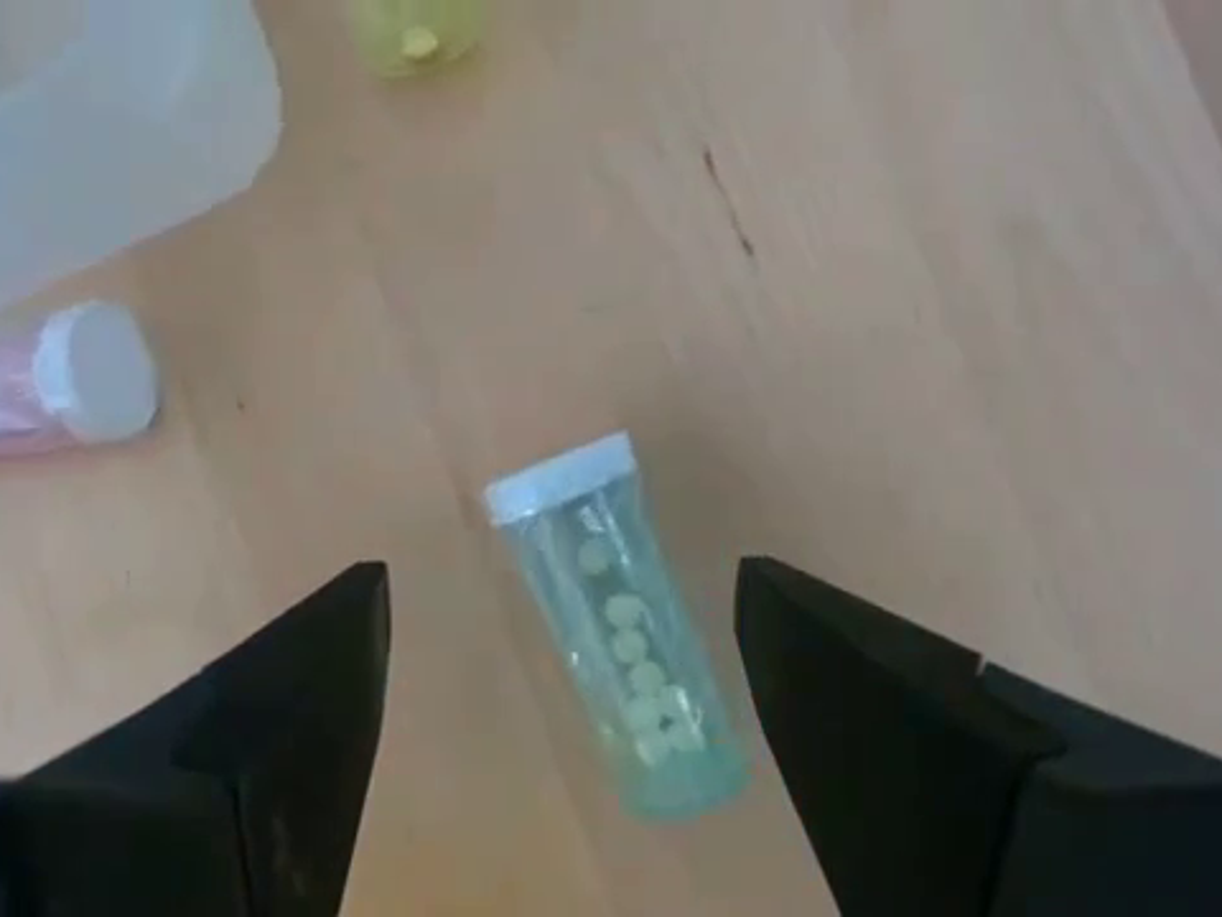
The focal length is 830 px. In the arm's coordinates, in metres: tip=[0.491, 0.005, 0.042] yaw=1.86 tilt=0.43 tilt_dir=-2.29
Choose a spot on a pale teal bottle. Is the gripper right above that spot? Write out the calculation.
Pale teal bottle: at (566, 508)
Where the gripper would land: (598, 579)
Gap right in the image ≈ -0.005 m
Gap up in the image ≈ 0.011 m
Image right, in the arm's axes = (cos(yaw), sin(yaw)) = (cos(1.86), sin(1.86)) = (-0.285, 0.958)
Image up, in the arm's axes = (-sin(yaw), cos(yaw)) = (-0.958, -0.285)
Move = gap right × image right + gap up × image up = -0.005 × (-0.285, 0.958) + 0.011 × (-0.958, -0.285) = (-0.009, -0.008) m
Target = tip + move = (0.491, 0.005) + (-0.009, -0.008) = (0.482, -0.003) m
Length of the move = √((-0.009)² + (-0.008)²) = 0.012 m
Lined up (within 0.02 m)? 0.012 < 0.02, so yes
